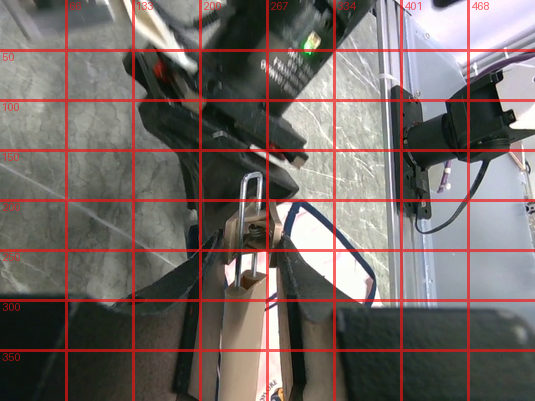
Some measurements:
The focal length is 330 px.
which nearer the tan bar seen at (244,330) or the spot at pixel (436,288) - the tan bar seen at (244,330)
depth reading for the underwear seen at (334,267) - 34.1 centimetres
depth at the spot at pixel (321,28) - 15.4 centimetres
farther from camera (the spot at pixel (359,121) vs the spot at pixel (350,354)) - the spot at pixel (359,121)
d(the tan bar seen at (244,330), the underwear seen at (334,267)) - 21.3 centimetres
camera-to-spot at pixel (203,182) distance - 17.4 centimetres
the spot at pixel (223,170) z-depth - 17.7 centimetres
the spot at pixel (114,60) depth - 25.8 centimetres
